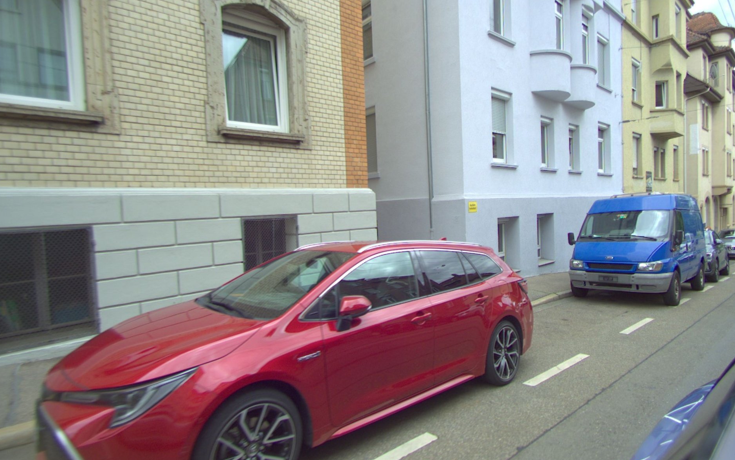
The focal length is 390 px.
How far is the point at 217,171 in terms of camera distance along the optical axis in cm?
540

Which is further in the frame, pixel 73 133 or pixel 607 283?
pixel 607 283

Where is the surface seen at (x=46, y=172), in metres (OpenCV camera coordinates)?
(-3.50, -0.60, 4.20)

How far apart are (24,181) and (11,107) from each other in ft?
2.38

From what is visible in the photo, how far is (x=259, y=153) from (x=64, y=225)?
254 centimetres

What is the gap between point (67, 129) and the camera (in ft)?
14.1

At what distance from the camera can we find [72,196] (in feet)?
14.0

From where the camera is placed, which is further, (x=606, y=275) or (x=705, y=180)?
(x=705, y=180)

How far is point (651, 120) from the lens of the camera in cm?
1887

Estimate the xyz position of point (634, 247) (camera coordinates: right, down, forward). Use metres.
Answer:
(5.43, 0.34, 7.96)

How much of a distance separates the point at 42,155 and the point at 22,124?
13.4 inches

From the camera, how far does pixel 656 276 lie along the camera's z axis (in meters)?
7.54

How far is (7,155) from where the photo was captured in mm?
3986

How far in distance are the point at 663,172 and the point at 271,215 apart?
22.6 m

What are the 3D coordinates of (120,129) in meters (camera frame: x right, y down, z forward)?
(-2.97, -1.16, 4.63)

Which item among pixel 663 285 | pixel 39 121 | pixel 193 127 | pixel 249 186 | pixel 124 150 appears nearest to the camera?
pixel 39 121

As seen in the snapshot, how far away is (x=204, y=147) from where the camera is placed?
5267 mm

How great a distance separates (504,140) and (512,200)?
5.47 feet

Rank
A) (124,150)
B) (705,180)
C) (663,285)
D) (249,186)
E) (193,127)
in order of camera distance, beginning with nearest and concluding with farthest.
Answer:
(124,150)
(193,127)
(249,186)
(663,285)
(705,180)

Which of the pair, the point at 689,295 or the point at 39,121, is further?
the point at 689,295

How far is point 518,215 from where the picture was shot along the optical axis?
1079 cm

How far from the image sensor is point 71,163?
4.32 metres

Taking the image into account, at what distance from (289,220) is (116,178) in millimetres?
2485
